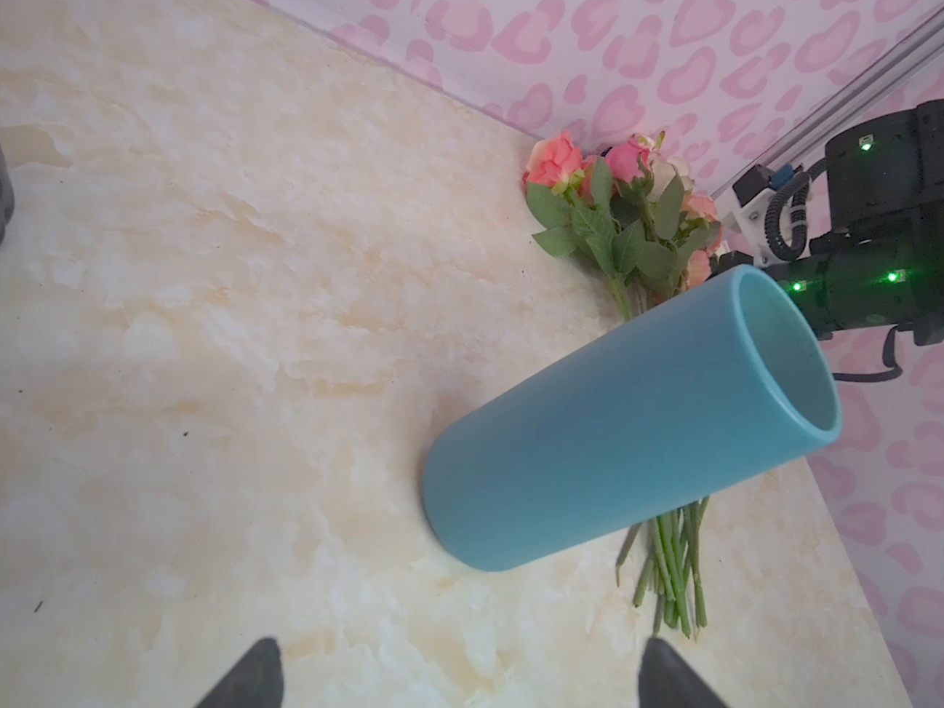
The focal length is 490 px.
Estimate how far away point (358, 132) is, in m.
0.437
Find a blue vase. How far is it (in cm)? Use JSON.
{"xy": [700, 395], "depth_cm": 18.2}
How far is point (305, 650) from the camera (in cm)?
25.3
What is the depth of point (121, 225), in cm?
29.0
